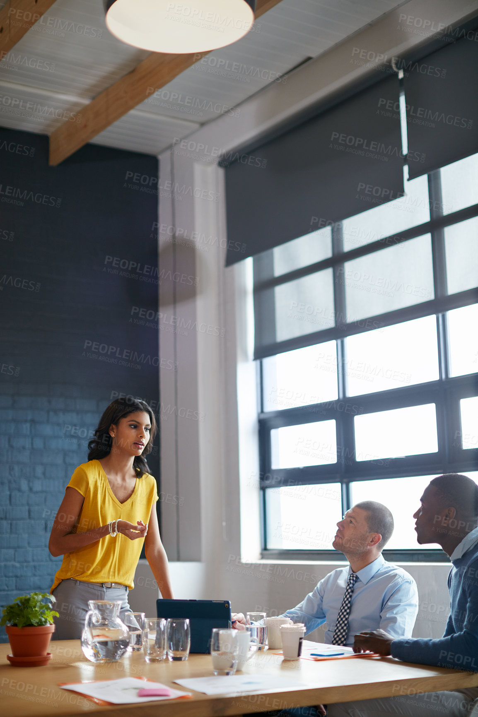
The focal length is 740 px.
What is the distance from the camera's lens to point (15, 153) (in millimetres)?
4996

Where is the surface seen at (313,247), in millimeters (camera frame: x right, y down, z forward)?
(464, -687, 4578)

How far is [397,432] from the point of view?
3930mm

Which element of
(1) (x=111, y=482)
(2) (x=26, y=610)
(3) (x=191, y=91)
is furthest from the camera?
(3) (x=191, y=91)

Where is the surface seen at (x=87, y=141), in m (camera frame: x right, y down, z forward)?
(-0.98, -1.41, 4.80)

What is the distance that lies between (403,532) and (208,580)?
1576 millimetres

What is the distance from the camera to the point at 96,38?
4.24m

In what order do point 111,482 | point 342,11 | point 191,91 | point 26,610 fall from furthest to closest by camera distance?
point 191,91 > point 342,11 > point 111,482 > point 26,610

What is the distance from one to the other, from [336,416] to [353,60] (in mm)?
2035

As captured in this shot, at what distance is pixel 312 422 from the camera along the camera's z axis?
4500 mm

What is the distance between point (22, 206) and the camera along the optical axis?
4.97 m

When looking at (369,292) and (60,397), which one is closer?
(369,292)

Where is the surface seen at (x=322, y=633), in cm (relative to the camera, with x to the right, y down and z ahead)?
(45, 148, 397)

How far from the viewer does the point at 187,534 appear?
504 cm

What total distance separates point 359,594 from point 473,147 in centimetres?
213

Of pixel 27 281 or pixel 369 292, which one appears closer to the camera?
pixel 369 292

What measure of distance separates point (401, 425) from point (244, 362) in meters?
1.41

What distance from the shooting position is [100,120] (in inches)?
186

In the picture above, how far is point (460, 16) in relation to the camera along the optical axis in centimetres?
360

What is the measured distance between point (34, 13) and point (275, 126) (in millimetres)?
1643

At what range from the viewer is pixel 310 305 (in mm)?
4543

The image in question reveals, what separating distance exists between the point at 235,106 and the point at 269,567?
3.02 meters

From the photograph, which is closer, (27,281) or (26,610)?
(26,610)
